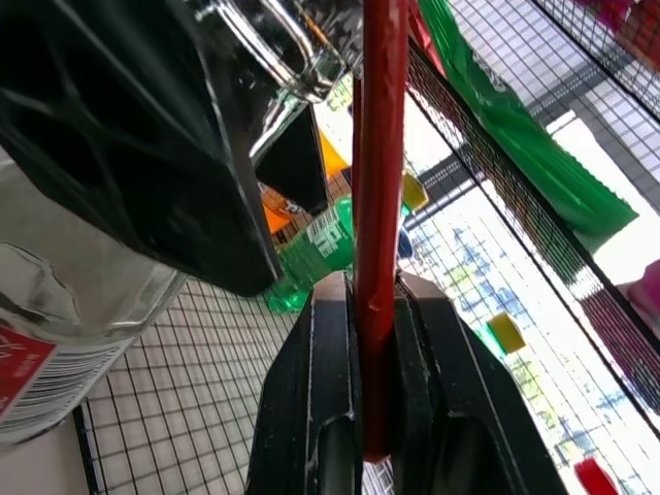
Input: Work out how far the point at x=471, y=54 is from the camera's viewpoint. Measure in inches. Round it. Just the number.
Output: 8
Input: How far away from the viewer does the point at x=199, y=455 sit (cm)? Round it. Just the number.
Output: 21
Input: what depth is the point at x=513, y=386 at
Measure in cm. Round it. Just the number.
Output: 6
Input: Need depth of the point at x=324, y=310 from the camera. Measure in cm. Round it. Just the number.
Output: 7
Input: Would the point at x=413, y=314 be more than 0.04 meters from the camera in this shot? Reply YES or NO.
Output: YES
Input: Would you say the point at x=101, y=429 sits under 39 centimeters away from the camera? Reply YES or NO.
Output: YES
